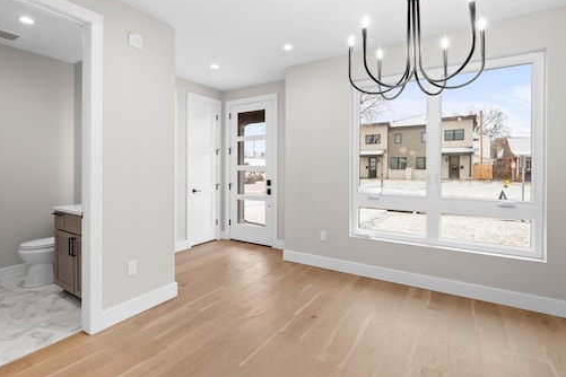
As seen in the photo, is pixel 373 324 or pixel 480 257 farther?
pixel 480 257

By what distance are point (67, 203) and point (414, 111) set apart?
454 centimetres

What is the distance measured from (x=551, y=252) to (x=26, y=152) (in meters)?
5.60

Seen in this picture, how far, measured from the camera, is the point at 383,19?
279 cm

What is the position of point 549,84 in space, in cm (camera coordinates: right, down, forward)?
(236, -94, 273)

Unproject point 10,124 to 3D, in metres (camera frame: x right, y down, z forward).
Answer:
(-3.17, -0.75, 3.23)

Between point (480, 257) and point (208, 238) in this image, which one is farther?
point (208, 238)

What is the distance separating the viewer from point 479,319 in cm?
269

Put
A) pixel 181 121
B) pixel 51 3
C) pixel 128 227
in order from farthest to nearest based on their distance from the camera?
pixel 181 121
pixel 128 227
pixel 51 3

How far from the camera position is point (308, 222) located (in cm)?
405

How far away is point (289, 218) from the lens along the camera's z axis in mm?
4189

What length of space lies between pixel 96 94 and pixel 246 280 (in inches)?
95.0

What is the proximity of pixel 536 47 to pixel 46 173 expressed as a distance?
215 inches

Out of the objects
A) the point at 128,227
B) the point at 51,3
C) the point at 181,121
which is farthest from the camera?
the point at 181,121

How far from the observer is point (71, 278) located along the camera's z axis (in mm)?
2720

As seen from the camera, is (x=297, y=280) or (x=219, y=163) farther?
(x=219, y=163)

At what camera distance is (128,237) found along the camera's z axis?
2.51 m

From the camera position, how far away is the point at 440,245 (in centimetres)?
334

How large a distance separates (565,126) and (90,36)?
4031 millimetres

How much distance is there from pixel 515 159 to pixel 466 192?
52 cm

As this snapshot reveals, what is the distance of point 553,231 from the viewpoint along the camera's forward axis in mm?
2799

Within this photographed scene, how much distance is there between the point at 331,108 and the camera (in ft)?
12.4

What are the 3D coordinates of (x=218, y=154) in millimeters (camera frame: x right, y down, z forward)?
(-1184, -636, 5286)
